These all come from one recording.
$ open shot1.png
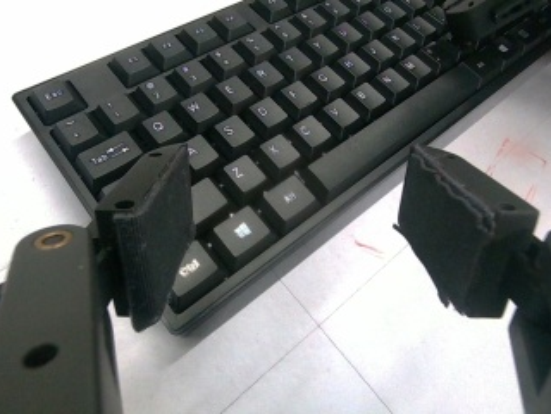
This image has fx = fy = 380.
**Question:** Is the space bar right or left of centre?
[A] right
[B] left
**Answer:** A

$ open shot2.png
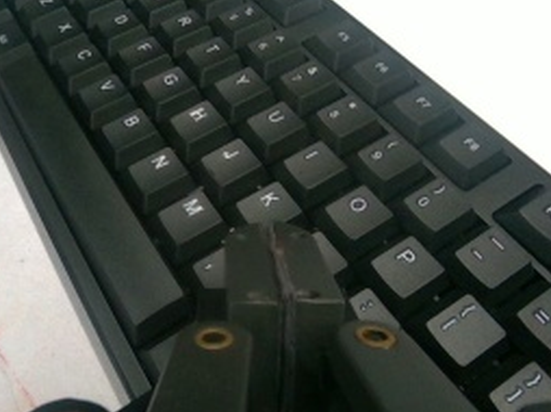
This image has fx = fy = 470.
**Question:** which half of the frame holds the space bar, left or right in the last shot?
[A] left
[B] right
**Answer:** A

